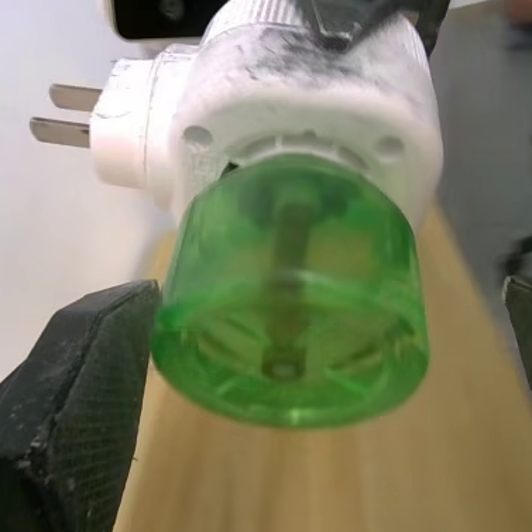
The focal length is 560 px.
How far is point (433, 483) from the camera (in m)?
0.280
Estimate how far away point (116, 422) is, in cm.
7.9
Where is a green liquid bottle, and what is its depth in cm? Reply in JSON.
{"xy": [291, 325], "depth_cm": 8.9}
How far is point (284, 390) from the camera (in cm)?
10.0
